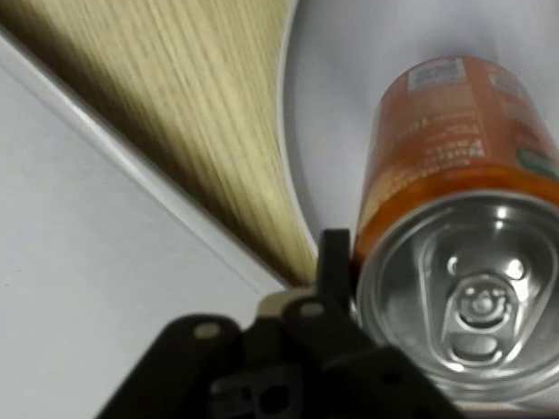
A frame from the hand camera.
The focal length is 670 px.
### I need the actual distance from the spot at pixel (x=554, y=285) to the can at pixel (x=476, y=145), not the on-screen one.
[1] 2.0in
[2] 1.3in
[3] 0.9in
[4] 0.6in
2

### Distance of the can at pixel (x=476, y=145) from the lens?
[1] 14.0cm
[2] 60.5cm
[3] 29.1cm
1

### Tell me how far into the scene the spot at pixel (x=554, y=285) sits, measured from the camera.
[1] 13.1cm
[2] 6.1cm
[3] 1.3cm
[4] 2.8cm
1

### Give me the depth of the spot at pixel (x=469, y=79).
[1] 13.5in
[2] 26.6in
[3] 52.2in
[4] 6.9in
4

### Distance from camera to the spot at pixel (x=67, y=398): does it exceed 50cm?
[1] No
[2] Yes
1

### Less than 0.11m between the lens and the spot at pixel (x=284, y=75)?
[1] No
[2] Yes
1

